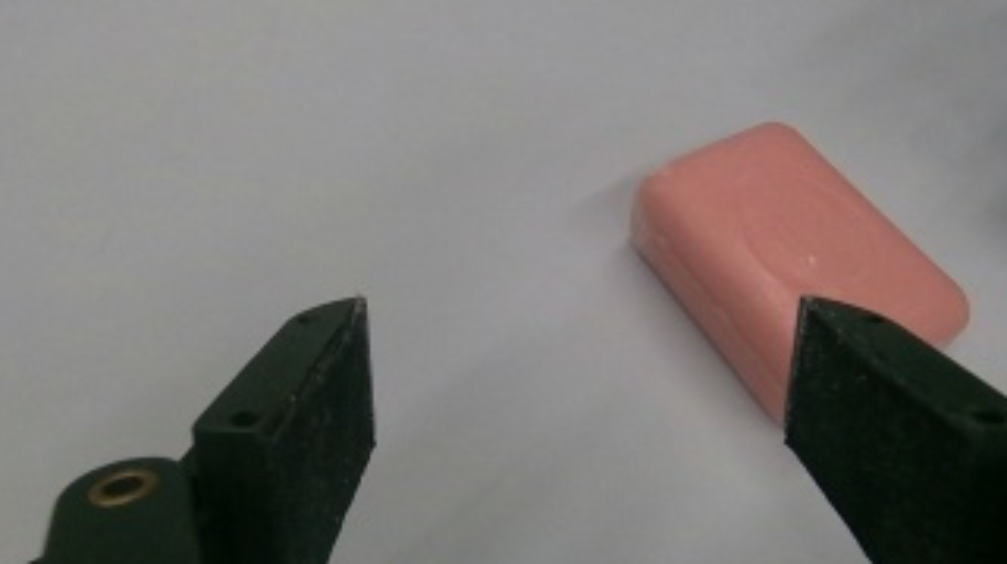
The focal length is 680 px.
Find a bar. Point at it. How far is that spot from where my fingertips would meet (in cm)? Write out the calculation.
Where the fingertips would meet: at (569, 349), depth ≈ 11.4 cm
Bar: at (798, 258), depth ≈ 16.6 cm
Forward = object depth - fingertip depth = 16.6 - 11.4 = 5.2 cm
Right of the fingertips ≈ 6.0 cm
Down from the fingertips ≈ -1.9 cm
Straight-line distance = sqrt(forward^2 + right^2 + down^2) = sqrt(5.2^2 + 6.0^2 + (-1.9)^2) = 8.2 cm
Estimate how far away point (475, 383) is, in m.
0.18
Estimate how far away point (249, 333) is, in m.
0.18
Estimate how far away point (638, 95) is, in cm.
23.4
